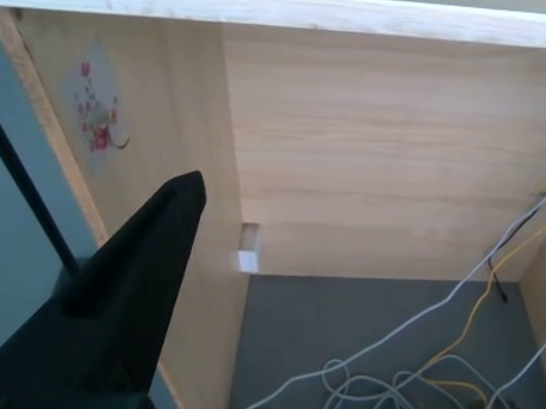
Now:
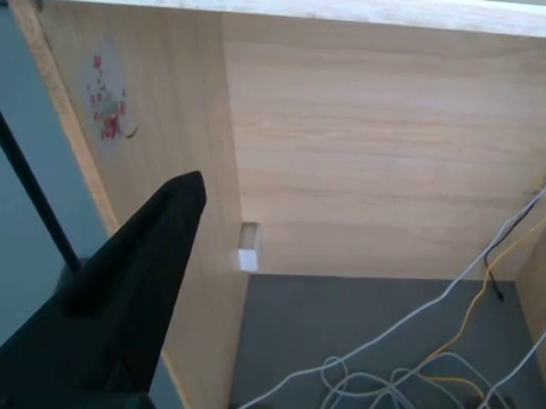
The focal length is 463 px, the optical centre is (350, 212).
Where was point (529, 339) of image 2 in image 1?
[534, 342]
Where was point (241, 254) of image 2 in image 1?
[241, 255]
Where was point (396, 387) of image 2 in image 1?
[398, 390]
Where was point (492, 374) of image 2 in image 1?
[495, 378]
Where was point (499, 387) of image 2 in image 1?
[502, 391]
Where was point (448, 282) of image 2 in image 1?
[452, 284]
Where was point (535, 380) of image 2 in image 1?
[539, 384]
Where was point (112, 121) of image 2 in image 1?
[103, 131]
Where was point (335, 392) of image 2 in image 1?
[336, 396]
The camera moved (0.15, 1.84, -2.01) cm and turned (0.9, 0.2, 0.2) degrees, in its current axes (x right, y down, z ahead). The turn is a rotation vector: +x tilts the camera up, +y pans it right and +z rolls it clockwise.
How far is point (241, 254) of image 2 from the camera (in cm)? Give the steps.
Same point in image 1: (241, 255)
Lens distortion: small
Corrected for the turn = (241, 255) rotated by (-0.9, -0.2, -0.2) degrees = (239, 263)
Disparity in y = 263 − 254 = 9 px, too small to triangulate
Depth by eye ≈ 104.3 cm
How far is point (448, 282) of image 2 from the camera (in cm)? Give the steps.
Same point in image 1: (452, 284)
Lens distortion: small
Corrected for the turn = (452, 284) rotated by (-0.9, -0.2, -0.2) degrees = (451, 291)
Disparity in y = 291 − 282 = 9 px, too small to triangulate
Depth by eye ≈ 126.3 cm
